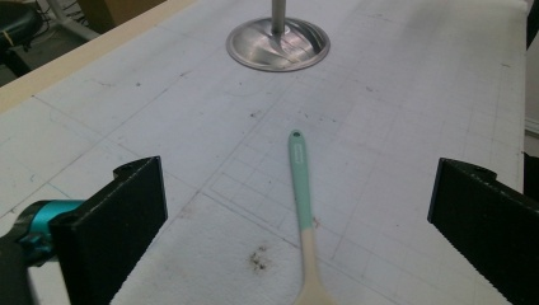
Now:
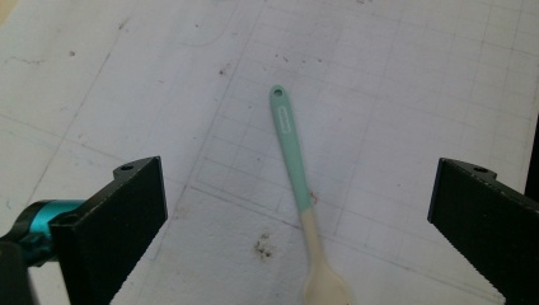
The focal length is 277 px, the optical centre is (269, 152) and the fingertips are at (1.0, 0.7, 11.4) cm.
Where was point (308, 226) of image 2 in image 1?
[307, 245]
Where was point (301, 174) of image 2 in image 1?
[307, 200]
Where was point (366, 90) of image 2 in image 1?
[371, 147]
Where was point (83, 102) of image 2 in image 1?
[133, 115]
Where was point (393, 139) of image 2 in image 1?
[393, 186]
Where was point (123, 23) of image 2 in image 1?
[185, 73]
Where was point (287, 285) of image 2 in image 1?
[276, 302]
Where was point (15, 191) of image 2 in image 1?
[44, 168]
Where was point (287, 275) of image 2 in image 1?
[278, 291]
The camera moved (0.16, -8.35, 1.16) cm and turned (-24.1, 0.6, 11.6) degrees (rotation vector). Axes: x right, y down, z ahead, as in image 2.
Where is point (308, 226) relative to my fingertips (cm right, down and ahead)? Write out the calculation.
Same point in image 1: (307, 245)
Lens distortion: small
Corrected for the turn = (307, 245) rotated by (24.1, -0.6, -11.6) degrees = (308, 117)
Shift in y = 117 - 226 = -109 px
Pixels from centre = 117 - 152 = -35 px
Depth = (focal length * move down - pixels from centre * move ahead) / shift = (277 * (-8.35) - (-35) * 1.16) / (-109) = (-2312.95 - (-40.6)) / (-109) = -2272.35 / (-109) = 20.8 cm
Right of the camera = (x - centre x) * depth / focal length = (308 - 269) * 20.8 / 277 = 2.9 cm
Down from the camera = (y - centre y) * depth / focal length = (226 - 152) * 20.8 / 277 = 5.6 cm
Offset = (right, down, depth) - fingertips = (2.9, 5.6, 20.8) - (1.0, 0.7, 11.4) = (1.9, 4.9, 9.4) cm
Is that point where the fingertips would close? no
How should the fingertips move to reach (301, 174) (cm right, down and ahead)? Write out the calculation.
Same point in image 1: (307, 200)
Lens distortion: small
Corrected for the turn = (307, 200) rotated by (24.1, -0.6, -11.6) degrees = (302, 74)
Shift in y = 74 - 174 = -100 px
Pixels from centre = 74 - 152 = -78 px
Depth = (focal length * move down - pixels from centre * move ahead) / shift = (277 * (-8.35) - (-78) * 1.16) / (-100) = (-2312.95 - (-90.48)) / (-100) = -2222.47 / (-100) = 22.2 cm
Right of the camera = (x - centre x) * depth / focal length = (301 - 269) * 22.2 / 277 = 2.6 cm
Down from the camera = (y - centre y) * depth / focal length = (174 - 152) * 22.2 / 277 = 1.8 cm
Offset = (right, down, depth) - fingertips = (2.6, 1.8, 22.2) - (1.0, 0.7, 11.4) = (1.6, 1.1, 10.8) cm
Is that point where the fingertips would close? no
